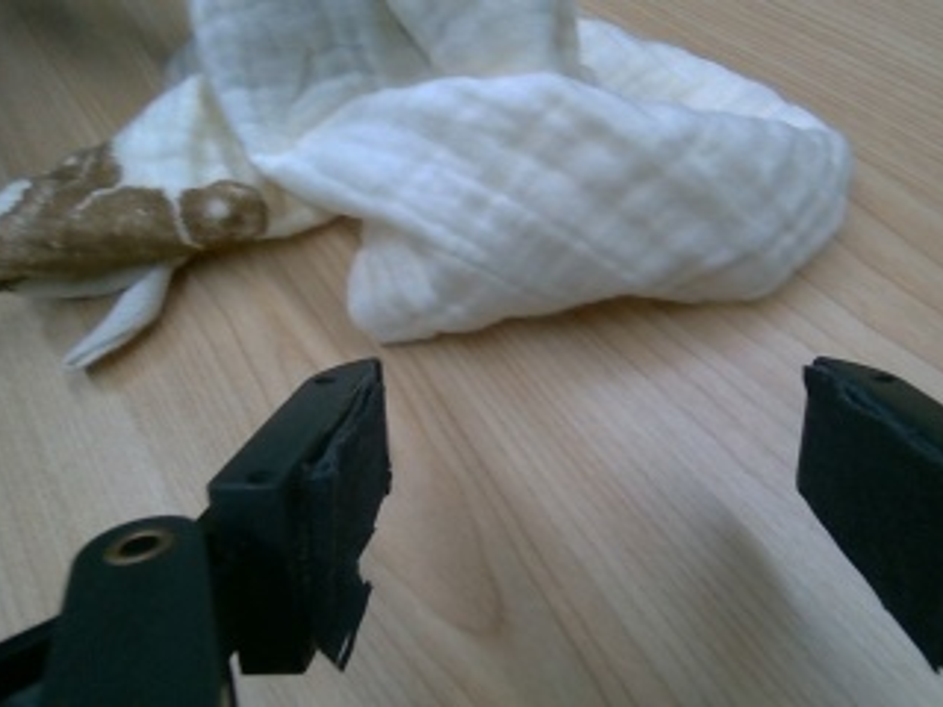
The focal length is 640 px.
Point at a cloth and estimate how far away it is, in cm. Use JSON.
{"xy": [564, 169], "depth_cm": 12.2}
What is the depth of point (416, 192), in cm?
12.7
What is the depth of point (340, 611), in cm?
7.4
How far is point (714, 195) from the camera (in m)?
0.127
